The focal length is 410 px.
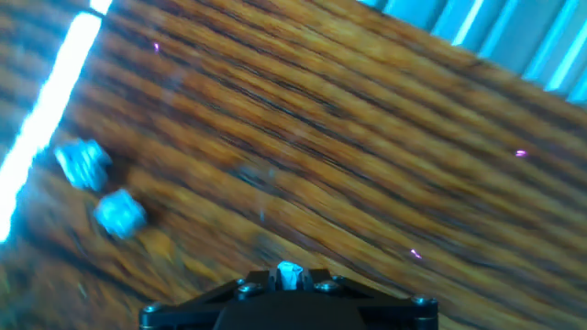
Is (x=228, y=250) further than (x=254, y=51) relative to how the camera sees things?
Yes

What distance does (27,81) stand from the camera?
0.32 meters

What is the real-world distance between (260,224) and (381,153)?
0.359 ft

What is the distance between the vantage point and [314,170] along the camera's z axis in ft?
1.05

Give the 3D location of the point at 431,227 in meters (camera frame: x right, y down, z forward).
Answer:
(0.105, 0.052, 0.323)

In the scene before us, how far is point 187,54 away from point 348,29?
4.78 inches

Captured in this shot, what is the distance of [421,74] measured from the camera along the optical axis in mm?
309

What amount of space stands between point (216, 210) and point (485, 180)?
0.21m

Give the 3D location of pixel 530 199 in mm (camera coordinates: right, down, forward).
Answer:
(179, 29, 318)

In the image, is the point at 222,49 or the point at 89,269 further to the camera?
the point at 89,269

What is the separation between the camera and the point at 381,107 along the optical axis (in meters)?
0.31

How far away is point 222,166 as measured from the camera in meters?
0.32

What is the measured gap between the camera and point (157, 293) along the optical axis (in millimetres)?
338

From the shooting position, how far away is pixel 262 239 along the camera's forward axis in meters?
0.33

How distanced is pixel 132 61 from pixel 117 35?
0.072 feet

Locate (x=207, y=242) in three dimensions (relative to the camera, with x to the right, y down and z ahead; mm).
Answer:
(-71, 65, 331)

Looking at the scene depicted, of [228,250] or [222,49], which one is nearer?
[222,49]

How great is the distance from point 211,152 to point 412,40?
173 millimetres

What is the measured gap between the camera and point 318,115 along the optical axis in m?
0.32

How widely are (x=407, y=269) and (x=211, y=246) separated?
6.18 inches

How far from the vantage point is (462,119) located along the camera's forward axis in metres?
0.31
